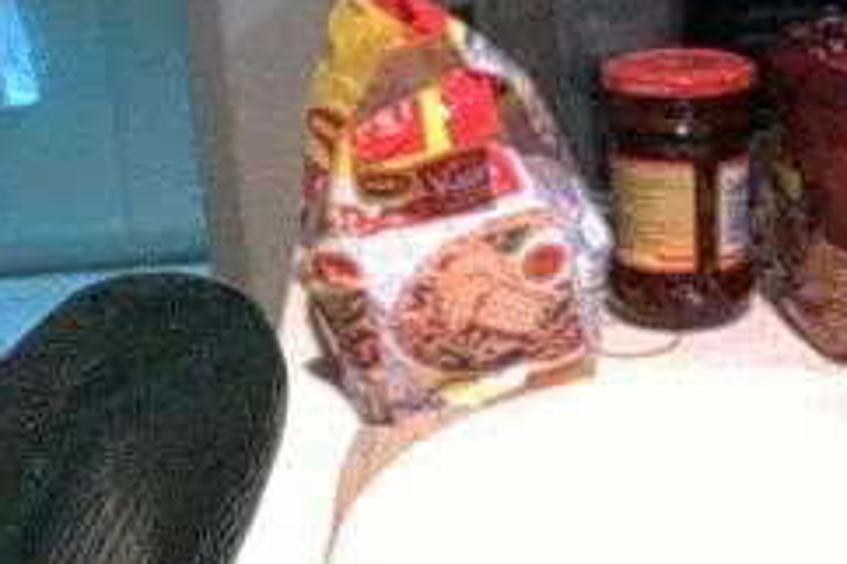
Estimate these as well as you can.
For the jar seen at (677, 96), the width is 55 millimeters.
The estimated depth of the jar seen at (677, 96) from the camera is 571 millimeters.
